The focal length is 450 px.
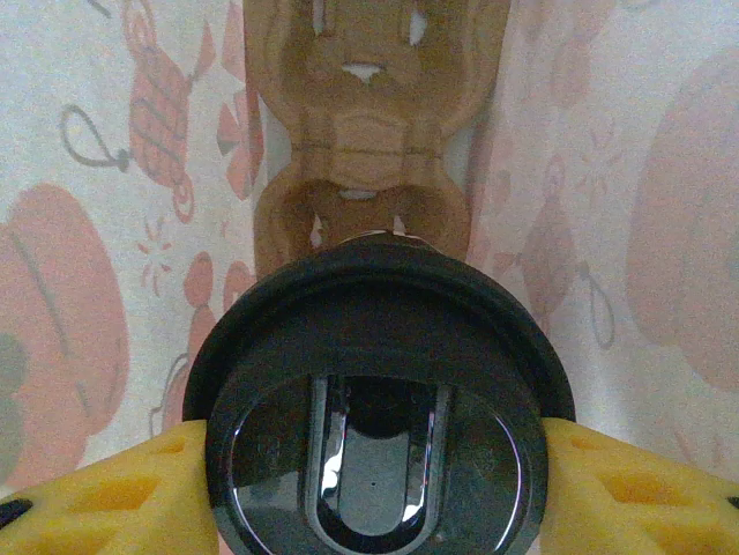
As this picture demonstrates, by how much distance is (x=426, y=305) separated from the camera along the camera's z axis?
0.082m

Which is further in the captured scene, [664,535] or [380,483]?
[380,483]

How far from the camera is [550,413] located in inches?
3.58

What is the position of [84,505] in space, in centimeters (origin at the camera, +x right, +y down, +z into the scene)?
(-4.3, 3.4, 6.7)

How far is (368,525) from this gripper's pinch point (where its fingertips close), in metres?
0.015

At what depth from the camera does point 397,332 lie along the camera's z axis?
7.4 centimetres

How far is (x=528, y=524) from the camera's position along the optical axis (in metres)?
0.082

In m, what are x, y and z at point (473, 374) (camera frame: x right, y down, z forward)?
(0.016, 0.015, 0.071)

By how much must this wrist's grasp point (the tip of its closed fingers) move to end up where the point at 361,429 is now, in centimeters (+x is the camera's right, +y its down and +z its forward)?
(-0.3, -0.9, -1.5)

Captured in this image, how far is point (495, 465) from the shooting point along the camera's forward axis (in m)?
0.078

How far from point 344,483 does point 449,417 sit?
2.2cm

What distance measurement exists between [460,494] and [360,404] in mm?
24

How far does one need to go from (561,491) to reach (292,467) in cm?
4.5

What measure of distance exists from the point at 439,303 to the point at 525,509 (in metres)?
0.040

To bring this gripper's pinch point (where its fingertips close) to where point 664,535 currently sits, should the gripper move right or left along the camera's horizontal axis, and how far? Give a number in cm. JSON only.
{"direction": "right", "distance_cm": 3.7}

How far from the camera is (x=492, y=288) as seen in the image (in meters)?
0.084

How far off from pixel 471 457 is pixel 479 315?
0.084 ft

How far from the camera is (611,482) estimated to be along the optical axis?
7.0cm

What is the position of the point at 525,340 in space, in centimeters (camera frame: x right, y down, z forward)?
(3.0, 1.2, 8.6)

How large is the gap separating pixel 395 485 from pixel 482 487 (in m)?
0.015

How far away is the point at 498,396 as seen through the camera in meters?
0.073

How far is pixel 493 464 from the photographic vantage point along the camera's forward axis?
7.8cm

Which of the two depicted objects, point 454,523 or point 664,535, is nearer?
point 664,535
